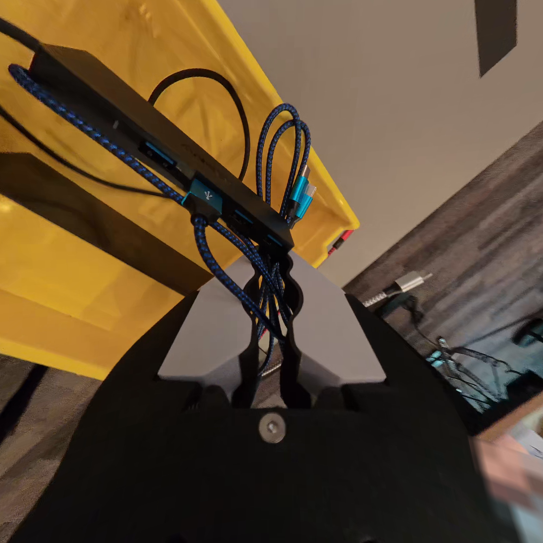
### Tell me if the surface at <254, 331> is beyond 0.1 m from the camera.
no

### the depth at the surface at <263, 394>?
164.1 cm

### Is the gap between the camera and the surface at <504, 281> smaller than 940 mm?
no

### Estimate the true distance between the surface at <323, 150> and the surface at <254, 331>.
23.4 cm

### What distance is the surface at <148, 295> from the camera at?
26.6 cm

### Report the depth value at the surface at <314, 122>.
23.0 cm

